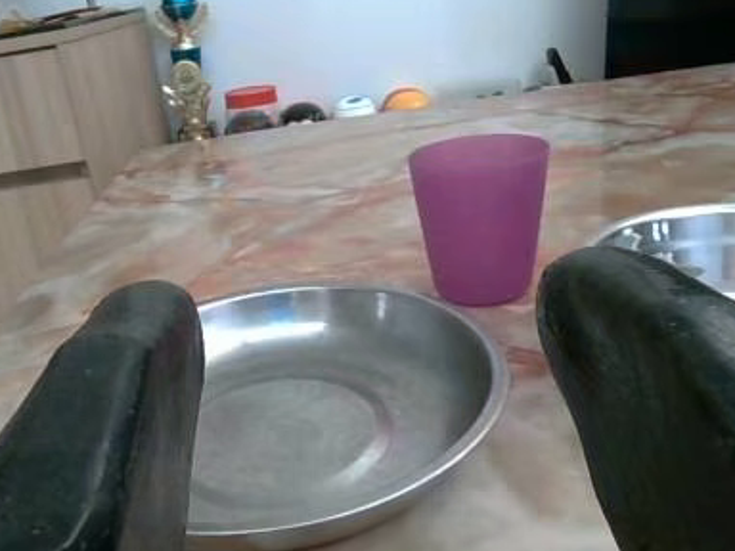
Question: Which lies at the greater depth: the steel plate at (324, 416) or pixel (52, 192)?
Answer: Pixel (52, 192).

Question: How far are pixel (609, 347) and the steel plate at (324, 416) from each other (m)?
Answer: 0.263 m.

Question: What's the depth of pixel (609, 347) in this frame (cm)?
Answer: 8.7 cm.

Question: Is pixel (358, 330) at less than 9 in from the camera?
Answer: No.

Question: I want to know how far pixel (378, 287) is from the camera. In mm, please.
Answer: 387 mm.

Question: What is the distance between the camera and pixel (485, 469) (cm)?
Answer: 29.5 cm.

